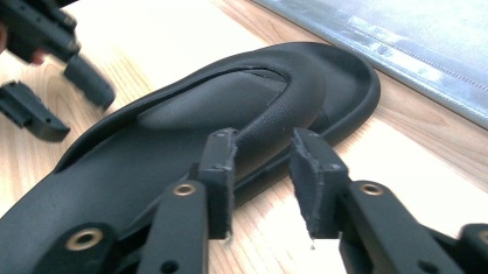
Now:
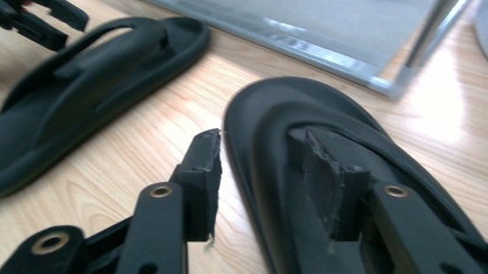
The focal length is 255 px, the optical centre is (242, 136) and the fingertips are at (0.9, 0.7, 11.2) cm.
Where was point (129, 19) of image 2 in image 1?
[269, 54]
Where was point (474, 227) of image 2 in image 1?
out of view
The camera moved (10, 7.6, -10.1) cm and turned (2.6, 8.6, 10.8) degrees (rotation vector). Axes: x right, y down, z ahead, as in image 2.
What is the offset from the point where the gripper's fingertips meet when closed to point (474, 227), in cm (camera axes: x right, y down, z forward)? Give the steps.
Match in image 1: out of view, so can't triangulate
Depth by eye ≈ 13.6 cm
Right of the camera ≈ 12.5 cm
Down from the camera ≈ 5.0 cm
From the fingertips = (right, down, depth) - fingertips = (12.5, 5.0, 13.6) - (0.9, 0.7, 11.2) = (11.6, 4.3, 2.4) cm
If I closed now, would that point be between the fingertips? no
